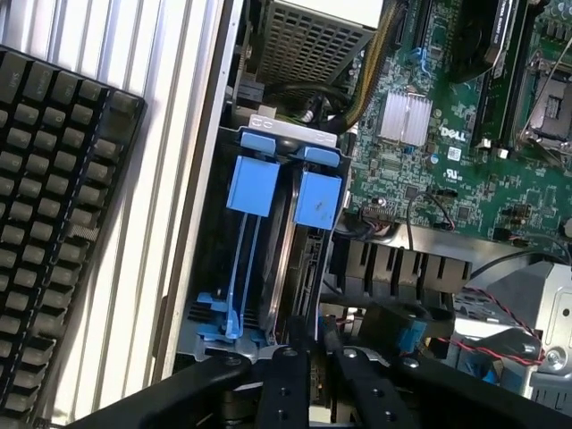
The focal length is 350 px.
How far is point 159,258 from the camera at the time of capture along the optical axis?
0.315m

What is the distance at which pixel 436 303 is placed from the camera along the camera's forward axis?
0.845ft

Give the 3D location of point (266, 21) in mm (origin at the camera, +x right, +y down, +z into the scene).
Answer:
(-10, -101, 178)

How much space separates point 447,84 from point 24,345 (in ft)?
1.429

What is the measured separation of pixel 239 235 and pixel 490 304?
0.249 metres

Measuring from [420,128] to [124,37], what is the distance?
0.907ft

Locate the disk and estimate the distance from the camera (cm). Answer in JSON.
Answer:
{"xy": [293, 258], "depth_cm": 18.4}

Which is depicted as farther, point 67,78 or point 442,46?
point 442,46

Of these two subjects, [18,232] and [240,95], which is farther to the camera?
[18,232]

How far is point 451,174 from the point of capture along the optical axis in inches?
13.32

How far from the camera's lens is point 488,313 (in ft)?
0.949

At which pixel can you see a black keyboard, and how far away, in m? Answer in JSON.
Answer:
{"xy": [53, 206], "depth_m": 0.273}

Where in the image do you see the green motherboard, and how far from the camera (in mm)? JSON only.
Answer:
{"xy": [447, 151], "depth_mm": 336}

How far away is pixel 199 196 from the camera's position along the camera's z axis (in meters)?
0.154

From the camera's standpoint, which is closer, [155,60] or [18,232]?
[18,232]

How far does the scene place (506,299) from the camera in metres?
0.299

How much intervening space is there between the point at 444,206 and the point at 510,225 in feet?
0.247

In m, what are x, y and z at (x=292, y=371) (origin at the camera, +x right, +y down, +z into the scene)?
(0.002, 0.042, 0.097)

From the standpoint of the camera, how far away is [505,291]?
30.2 centimetres

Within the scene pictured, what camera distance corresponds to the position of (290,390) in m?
0.086
